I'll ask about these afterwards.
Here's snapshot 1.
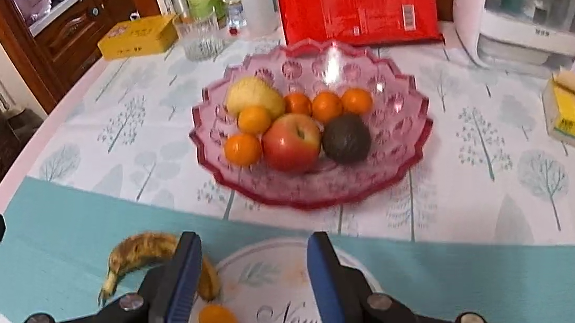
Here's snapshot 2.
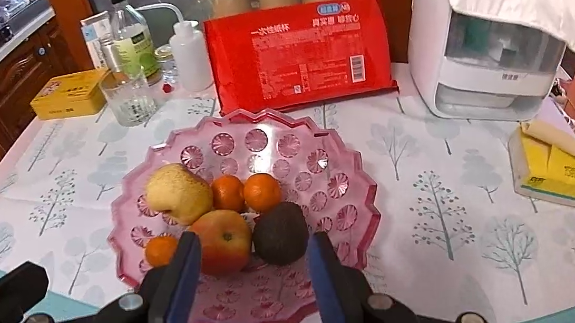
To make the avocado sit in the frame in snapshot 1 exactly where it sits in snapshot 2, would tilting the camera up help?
yes
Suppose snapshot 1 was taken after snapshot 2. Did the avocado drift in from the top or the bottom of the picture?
the bottom
